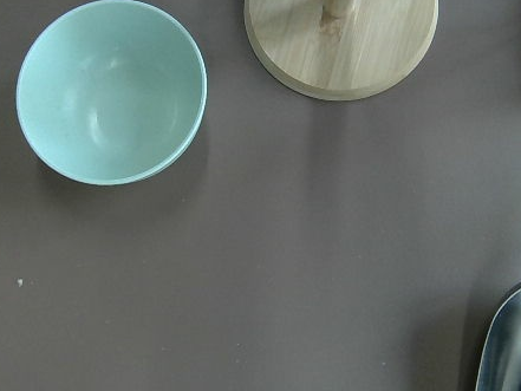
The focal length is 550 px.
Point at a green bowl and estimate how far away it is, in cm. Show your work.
Location: (111, 89)
Edges: (17, 91), (206, 91)
Size in pixels = 206 − 17 = 189 px
Physical size ≈ 13.3 cm
Depth = focal length × physical size ÷ size in pixels = 550 × 13.3 ÷ 189 = 38.7 cm
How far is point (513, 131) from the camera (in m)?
0.41
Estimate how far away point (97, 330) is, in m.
0.41
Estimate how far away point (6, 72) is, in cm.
44.7
